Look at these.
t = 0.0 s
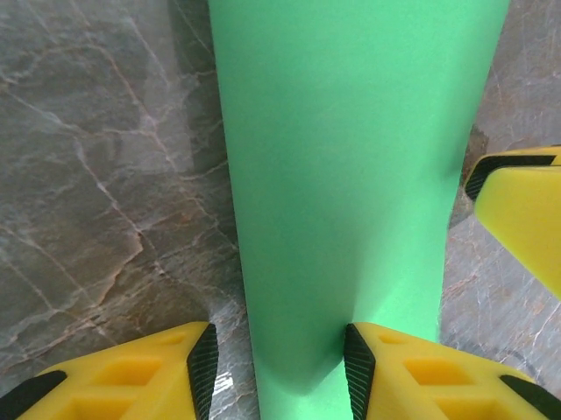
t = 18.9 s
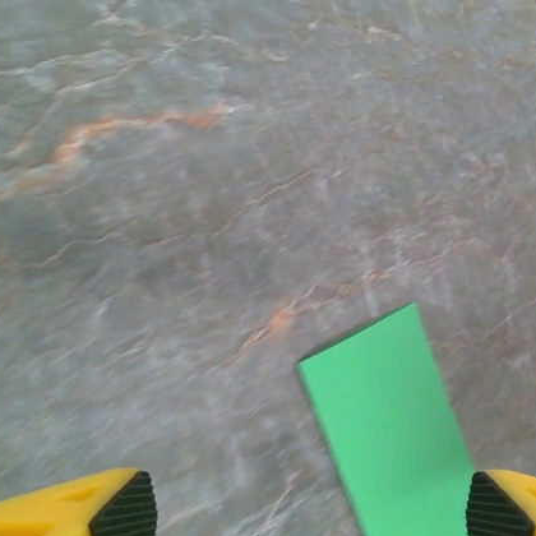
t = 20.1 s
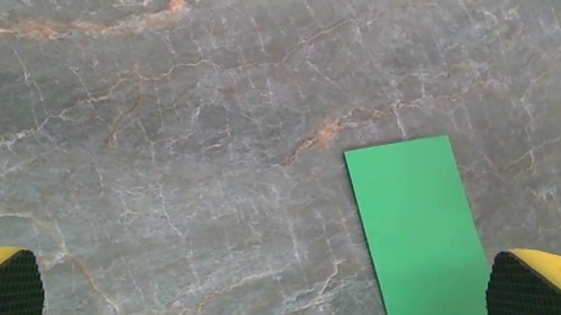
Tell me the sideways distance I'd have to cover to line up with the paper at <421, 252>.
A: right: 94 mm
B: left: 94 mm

A

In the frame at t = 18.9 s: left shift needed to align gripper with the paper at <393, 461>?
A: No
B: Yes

A

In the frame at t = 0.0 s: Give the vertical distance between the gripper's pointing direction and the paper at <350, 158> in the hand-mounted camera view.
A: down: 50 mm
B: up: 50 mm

B

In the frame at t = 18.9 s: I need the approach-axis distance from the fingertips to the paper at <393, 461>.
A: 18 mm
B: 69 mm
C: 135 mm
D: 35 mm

C

